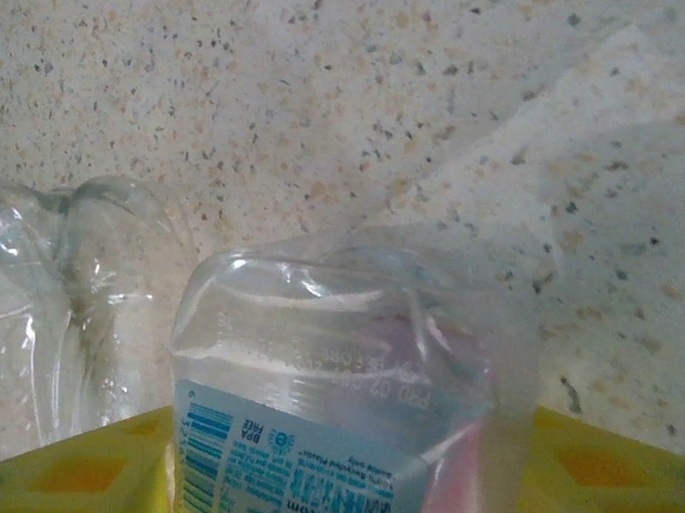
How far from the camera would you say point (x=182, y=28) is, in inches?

~5.2in

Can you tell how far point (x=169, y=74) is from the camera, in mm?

~138mm

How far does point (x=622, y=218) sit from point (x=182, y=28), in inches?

~4.9in

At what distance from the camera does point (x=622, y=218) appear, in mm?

~89mm

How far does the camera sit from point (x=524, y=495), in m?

~0.073m

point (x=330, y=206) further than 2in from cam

Yes

